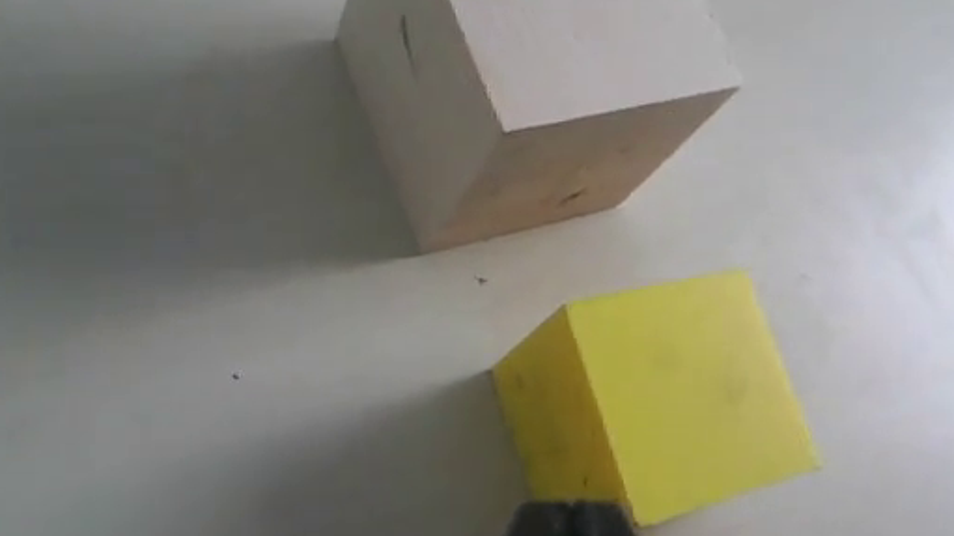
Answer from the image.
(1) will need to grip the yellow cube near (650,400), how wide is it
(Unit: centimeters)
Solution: 8.1 centimeters
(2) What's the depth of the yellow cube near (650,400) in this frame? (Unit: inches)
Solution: 9.3 inches
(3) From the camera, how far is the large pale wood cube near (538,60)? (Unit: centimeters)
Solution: 23.4 centimeters
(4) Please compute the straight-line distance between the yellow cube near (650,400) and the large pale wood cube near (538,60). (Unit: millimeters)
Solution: 91 millimeters
